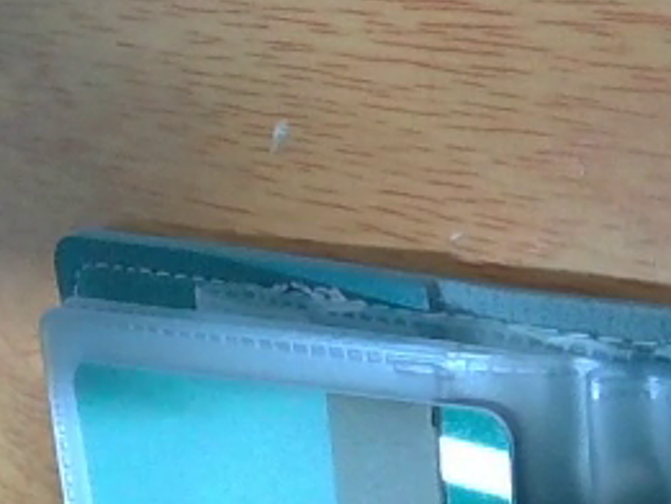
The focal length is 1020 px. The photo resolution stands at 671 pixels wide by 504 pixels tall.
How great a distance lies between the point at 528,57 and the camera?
0.284ft

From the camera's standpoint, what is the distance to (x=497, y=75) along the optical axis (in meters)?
0.09

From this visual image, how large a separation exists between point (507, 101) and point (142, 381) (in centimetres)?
5.0

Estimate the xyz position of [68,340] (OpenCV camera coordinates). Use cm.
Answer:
(-2.9, 1.0, 11.7)

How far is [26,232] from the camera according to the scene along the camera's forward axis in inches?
5.63

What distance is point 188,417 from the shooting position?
0.11 metres

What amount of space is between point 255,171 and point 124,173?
2.2 centimetres

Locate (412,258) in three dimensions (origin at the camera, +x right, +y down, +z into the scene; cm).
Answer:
(0.8, 0.1, 9.9)

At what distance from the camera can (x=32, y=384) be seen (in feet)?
0.49

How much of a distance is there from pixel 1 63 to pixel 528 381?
86 millimetres

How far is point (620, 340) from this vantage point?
83mm

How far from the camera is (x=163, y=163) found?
12.1cm

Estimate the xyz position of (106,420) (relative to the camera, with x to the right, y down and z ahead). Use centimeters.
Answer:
(-2.5, 1.9, 11.6)

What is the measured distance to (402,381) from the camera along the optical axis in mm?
92

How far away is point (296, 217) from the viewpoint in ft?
0.36

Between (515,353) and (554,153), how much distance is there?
0.058ft

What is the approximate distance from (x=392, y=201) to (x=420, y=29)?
0.055ft
